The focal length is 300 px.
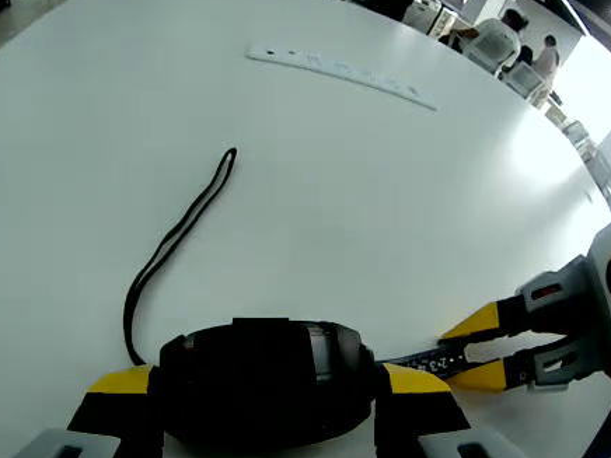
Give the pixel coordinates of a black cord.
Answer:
(178, 236)

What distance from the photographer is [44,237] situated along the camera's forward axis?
0.488 feet

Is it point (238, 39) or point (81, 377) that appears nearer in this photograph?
point (81, 377)

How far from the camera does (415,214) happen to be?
25.8 cm

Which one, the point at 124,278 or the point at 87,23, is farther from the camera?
the point at 87,23

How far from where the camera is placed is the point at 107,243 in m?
0.17

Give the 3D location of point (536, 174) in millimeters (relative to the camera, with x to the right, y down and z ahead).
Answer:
(440, -100, 429)

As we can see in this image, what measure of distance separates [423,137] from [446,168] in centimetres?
5.0

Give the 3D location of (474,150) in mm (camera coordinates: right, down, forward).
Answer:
(246, -111, 368)

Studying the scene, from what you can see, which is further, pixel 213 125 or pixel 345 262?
pixel 213 125

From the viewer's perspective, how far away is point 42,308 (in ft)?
0.42

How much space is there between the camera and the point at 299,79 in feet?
1.06

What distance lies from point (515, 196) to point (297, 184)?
1.081ft

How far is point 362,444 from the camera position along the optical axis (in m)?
0.15

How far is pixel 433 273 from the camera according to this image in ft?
0.76

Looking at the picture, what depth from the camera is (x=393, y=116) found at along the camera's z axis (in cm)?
33.8

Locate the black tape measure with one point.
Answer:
(258, 380)

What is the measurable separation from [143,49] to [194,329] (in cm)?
34.6
